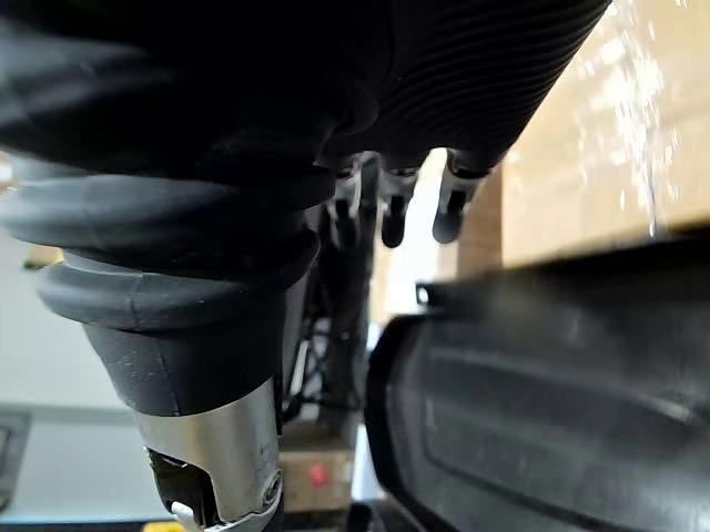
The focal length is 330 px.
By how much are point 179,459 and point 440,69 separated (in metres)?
0.10

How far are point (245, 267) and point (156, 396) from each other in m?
0.03

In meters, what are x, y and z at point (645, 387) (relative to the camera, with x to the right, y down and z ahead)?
(0.112, 0.041, 0.128)

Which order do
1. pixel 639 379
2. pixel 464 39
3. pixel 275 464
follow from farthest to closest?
1. pixel 639 379
2. pixel 275 464
3. pixel 464 39

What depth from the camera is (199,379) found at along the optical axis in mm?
66

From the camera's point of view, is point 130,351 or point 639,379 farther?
point 639,379

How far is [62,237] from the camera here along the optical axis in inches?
1.99

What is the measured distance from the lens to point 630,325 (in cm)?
13.5

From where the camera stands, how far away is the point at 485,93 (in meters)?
0.07

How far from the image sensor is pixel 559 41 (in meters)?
0.06

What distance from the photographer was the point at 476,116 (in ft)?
0.27

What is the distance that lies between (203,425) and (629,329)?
156 millimetres

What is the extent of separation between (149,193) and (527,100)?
8.0cm

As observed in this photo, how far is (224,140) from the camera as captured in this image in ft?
0.16

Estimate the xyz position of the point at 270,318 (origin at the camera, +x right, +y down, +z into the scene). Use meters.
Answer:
(-0.016, 0.008, 0.069)

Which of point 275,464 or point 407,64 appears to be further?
point 275,464

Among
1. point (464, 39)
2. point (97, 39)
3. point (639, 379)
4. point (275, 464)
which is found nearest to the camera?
point (97, 39)

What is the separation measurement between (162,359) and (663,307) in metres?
0.17

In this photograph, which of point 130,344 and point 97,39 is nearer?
point 97,39

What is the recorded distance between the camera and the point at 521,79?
0.227 ft

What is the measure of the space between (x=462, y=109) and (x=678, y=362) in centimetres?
12.2

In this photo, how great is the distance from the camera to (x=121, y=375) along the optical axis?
0.06 metres

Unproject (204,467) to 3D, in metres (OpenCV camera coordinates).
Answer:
(-0.032, 0.042, 0.075)
